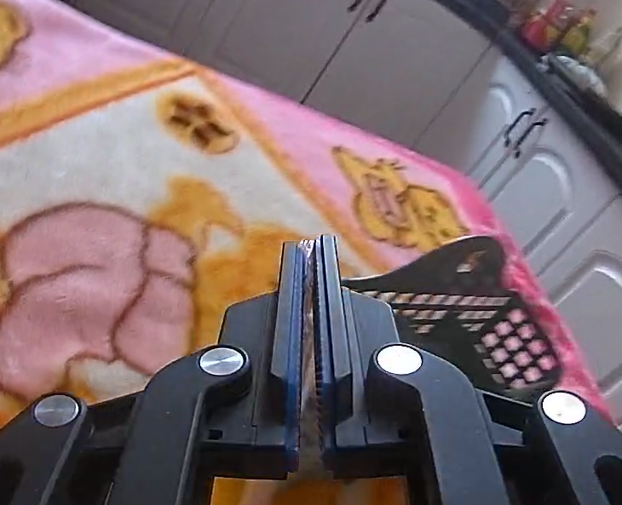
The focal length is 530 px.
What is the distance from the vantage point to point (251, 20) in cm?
144.8

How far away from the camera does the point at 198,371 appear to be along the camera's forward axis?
0.263 feet

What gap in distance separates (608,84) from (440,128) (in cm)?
74.0

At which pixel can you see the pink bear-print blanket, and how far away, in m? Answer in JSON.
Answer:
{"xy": [45, 190], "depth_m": 0.342}

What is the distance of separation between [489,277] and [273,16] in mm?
1347

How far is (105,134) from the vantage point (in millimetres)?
418

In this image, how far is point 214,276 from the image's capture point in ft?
1.27

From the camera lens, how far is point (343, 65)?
154.8cm

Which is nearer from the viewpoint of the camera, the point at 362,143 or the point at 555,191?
the point at 362,143

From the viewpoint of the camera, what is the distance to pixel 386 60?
1.53 meters

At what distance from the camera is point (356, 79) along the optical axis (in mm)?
1579

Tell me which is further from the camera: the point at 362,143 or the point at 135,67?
the point at 362,143

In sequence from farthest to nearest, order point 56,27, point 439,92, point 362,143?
1. point 439,92
2. point 362,143
3. point 56,27

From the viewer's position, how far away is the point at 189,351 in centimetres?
33.0

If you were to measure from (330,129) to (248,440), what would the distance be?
2.056 feet

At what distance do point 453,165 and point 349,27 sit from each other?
517 mm

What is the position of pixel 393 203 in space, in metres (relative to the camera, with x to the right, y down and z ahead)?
(0.098, -0.057, 0.622)

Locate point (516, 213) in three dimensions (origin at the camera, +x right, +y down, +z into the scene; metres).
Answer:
(0.480, -0.076, 1.165)

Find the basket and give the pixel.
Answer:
(471, 309)
